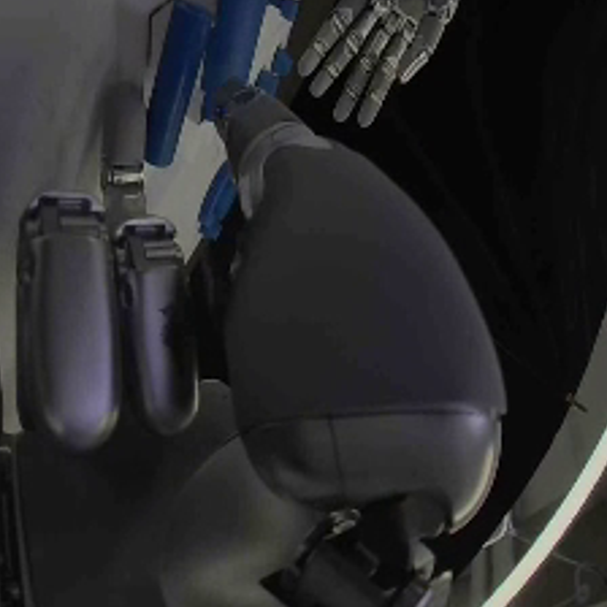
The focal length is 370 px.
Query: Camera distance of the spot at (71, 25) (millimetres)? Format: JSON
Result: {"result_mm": 73}
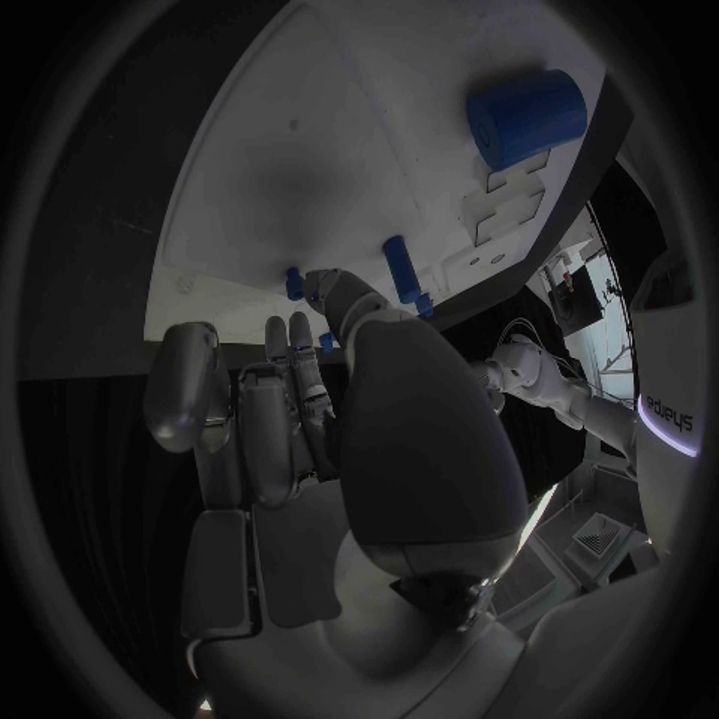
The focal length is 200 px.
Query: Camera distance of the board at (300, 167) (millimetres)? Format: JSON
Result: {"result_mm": 66}
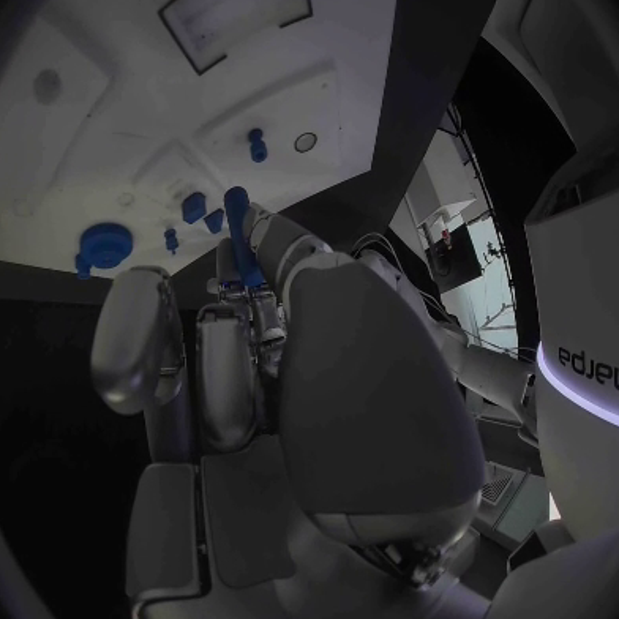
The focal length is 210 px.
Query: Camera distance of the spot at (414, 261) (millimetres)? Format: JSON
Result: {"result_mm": 1392}
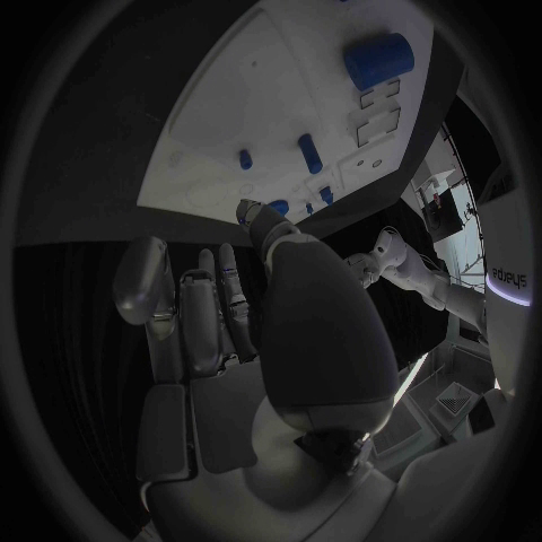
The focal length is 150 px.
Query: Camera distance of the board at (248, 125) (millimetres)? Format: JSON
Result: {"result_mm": 117}
